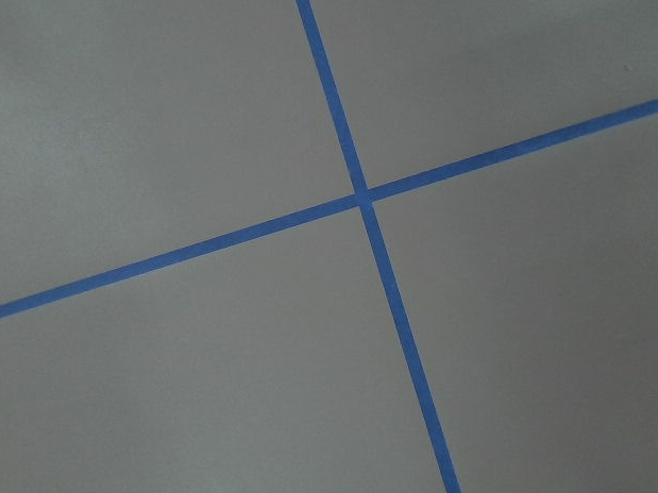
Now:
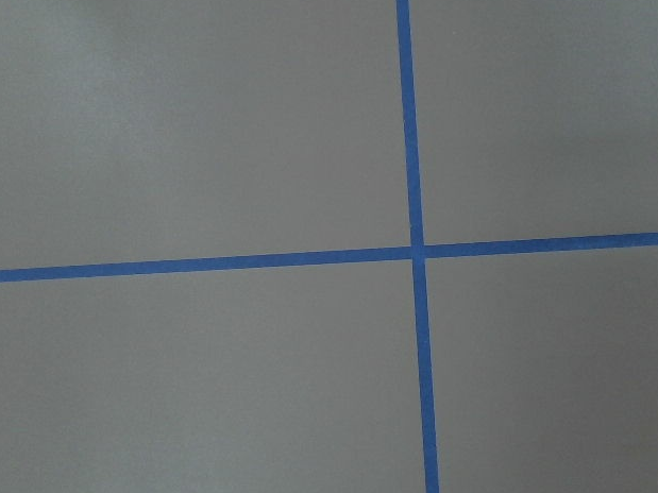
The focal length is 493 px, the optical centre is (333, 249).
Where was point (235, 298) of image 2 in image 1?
[191, 290]
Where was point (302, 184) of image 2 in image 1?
[231, 158]
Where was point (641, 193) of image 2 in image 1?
[573, 82]
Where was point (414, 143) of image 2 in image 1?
[333, 90]
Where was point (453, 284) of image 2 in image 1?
[406, 221]
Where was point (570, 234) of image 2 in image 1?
[512, 140]
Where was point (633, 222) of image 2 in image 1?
[572, 113]
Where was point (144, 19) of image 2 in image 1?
[38, 36]
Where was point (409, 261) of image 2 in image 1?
[357, 209]
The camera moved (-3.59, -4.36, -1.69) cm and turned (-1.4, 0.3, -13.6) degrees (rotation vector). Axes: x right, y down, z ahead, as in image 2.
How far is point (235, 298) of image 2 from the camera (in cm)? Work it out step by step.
Match in image 1: (191, 290)
Lens distortion: small
With the camera's turn undone = (191, 290) rotated by (1.4, -0.3, 13.6) degrees = (184, 243)
Shift in y = 243 - 298 = -55 px
Pixels from centre = 243 - 249 = -6 px
Depth = (focal length · move down - pixels from centre · move ahead) / shift = (493 · (-4.36) - (-6) · (-1.69)) / (-55) = (-2149.48 - 10.14) / (-55) = -2159.62 / (-55) = 39.3 cm
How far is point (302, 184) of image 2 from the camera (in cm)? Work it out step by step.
Match in image 1: (231, 158)
Lens distortion: small
With the camera's turn undone = (231, 158) rotated by (1.4, -0.3, 13.6) degrees = (254, 124)
Shift in y = 124 - 184 = -60 px
Pixels from centre = 124 - 249 = -125 px
Depth = (focal length · move down - pixels from centre · move ahead) / shift = (493 · (-4.36) - (-125) · (-1.69)) / (-60) = (-2149.48 - 211.25) / (-60) = -2360.73 / (-60) = 39.3 cm
